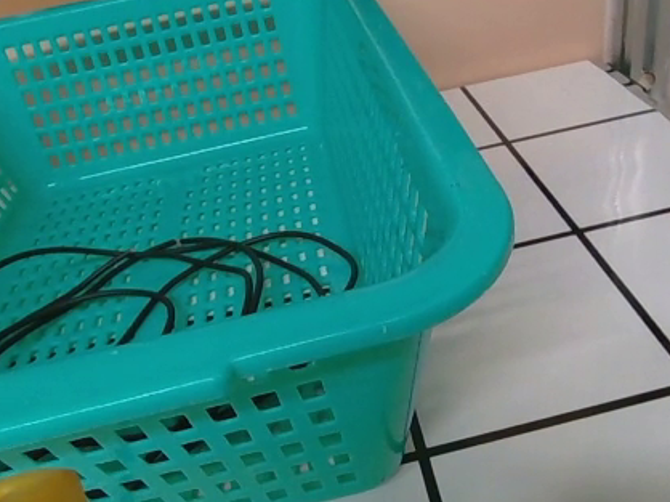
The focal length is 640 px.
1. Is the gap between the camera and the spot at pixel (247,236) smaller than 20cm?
no
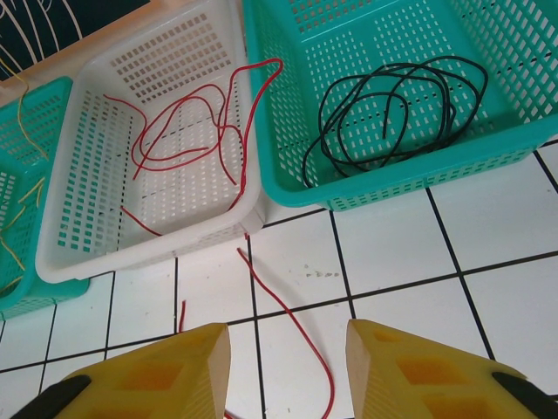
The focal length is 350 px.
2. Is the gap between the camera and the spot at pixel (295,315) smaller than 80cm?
yes
